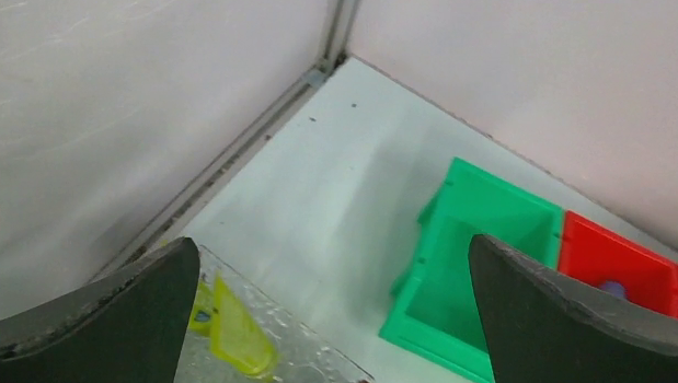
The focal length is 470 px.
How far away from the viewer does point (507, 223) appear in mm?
494

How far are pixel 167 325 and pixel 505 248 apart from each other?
0.090m

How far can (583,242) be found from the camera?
46.9 cm

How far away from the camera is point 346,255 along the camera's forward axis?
0.471 meters

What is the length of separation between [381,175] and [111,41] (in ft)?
1.036

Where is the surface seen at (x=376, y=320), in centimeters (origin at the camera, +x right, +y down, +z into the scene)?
(3.5, 12.0, 44.2)

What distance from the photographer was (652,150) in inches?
20.42

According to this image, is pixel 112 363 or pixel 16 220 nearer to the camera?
pixel 112 363

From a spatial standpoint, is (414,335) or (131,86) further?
(414,335)

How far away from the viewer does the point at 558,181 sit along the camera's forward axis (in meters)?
0.598

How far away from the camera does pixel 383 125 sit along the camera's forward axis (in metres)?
0.575

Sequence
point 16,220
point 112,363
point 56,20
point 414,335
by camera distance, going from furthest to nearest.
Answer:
1. point 414,335
2. point 16,220
3. point 56,20
4. point 112,363

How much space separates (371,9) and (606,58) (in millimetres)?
271

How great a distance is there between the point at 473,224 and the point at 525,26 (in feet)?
0.719

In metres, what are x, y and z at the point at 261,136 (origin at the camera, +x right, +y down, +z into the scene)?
(-0.091, -0.065, 0.551)

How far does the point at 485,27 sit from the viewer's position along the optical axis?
1.719ft

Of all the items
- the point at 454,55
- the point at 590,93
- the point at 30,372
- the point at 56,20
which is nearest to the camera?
the point at 30,372

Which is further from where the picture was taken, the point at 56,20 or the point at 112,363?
the point at 56,20

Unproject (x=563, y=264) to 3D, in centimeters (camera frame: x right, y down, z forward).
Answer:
(20.4, 6.6, 42.7)

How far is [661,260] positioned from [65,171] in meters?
0.526

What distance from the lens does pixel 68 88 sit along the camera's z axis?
28.9cm

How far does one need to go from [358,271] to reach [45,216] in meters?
0.271

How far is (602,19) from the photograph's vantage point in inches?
17.93
